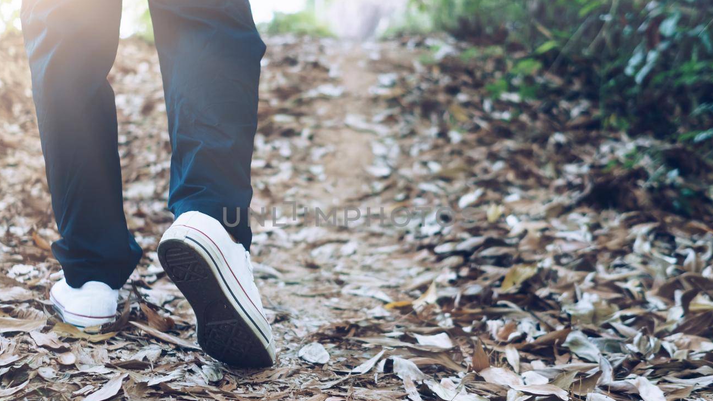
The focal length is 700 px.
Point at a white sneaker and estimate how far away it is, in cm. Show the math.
Position in the image: (218, 289)
Edges: (181, 215), (257, 367)
Span in pixels = √((257 − 181)² + (367 − 215)²) = 170 px
Actual span ≈ 25.7 cm
Depth = focal length × actual span ÷ span in pixels = 700 × 25.7 ÷ 170 = 105.8 cm
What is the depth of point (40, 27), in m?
1.102
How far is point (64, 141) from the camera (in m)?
1.116
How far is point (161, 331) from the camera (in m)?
1.269
